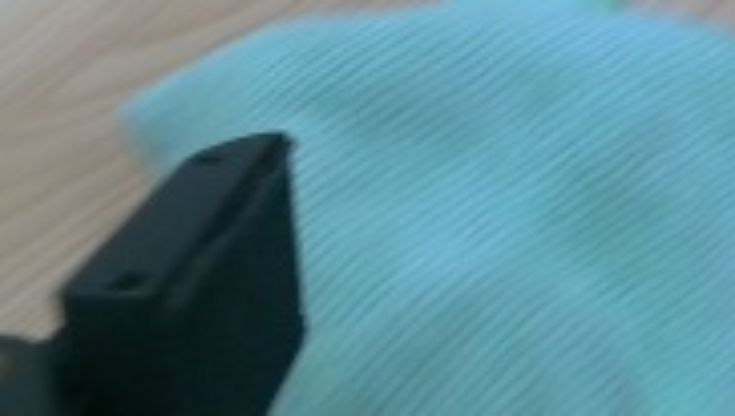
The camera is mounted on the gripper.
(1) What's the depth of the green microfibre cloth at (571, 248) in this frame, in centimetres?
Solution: 18.4 centimeters
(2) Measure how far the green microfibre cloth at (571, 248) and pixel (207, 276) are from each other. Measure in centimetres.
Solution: 11.7 centimeters
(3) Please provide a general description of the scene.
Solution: A ribbed, light blue-green fabric lies on a pale surface with a wood grain. A black gripper part extends into view from the lower left, in front of the fabric. The image is rather blurry.
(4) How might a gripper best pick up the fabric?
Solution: Pinch a raised fold, then lift gently.
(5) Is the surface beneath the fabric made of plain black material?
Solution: No, it is pale with a wood grain.
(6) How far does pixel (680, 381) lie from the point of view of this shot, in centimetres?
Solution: 17.4 centimeters
